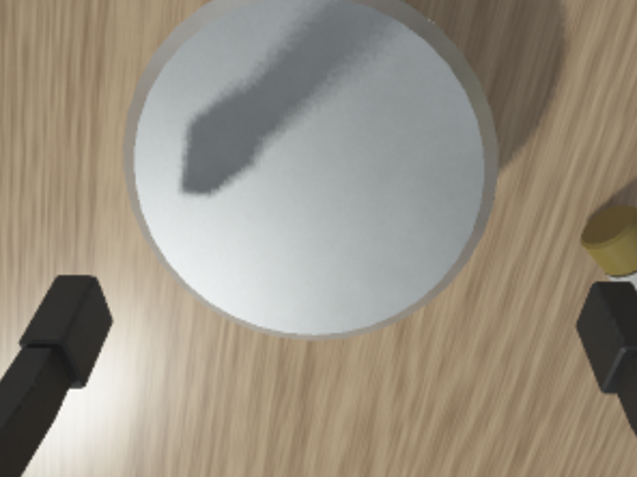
[request] How long would a straight line from the can @ [310, 157] to the point at [130, 353] be?
[reply] That's roughly 0.101 metres.
[request] How far does the can @ [310, 157] lie from the point of view of this shot?
[reply] I'd estimate 0.123 metres.
[request] How much distance separates the camera from the point at [130, 353]?
[reply] I'd estimate 0.186 metres.
[request] What's the distance to the point at [633, 3] from the camera position?
[reply] 0.138 metres from the camera.
